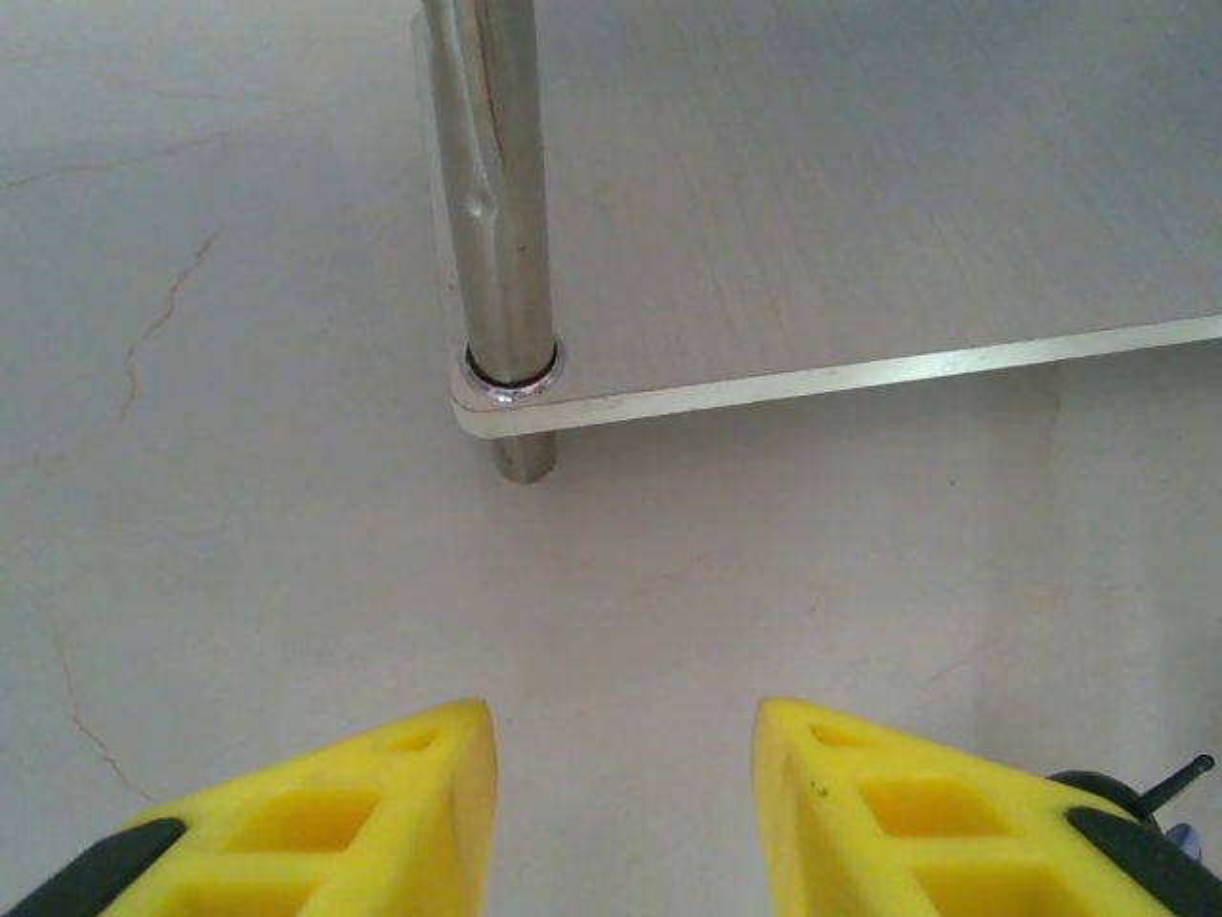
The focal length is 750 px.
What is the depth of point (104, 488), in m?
0.271
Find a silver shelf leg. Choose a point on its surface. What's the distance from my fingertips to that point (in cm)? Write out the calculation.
Where the fingertips would meet: pixel (624, 737), depth ≈ 9.4 cm
Silver shelf leg: pixel (485, 58), depth ≈ 13.2 cm
Ahead = object depth - fingertip depth = 13.2 - 9.4 = 3.8 cm
Right of the fingertips ≈ -2.4 cm
Down from the fingertips ≈ -10.6 cm
Total distance = sqrt(ahead^2 + right^2 + down^2) = sqrt(3.8^2 + (-2.4)^2 + (-10.6)^2) = 11.5 cm
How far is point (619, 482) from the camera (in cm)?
28.2
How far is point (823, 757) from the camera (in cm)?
7.3
